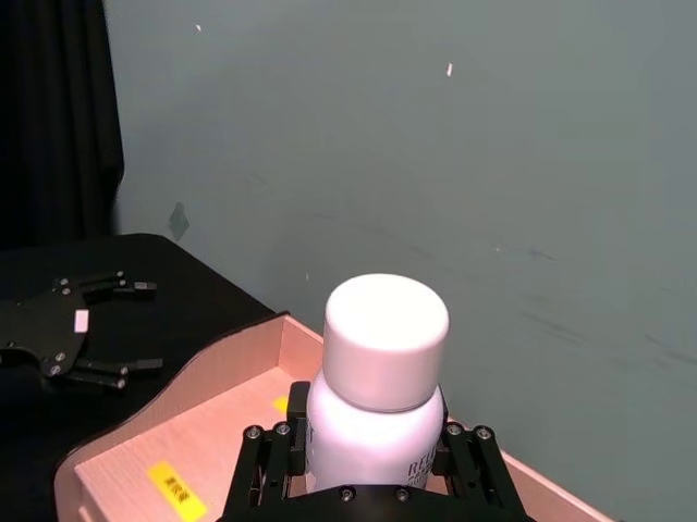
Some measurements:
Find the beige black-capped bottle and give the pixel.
no beige black-capped bottle visible

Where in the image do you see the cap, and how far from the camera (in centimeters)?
x=386, y=326, 11.2 cm

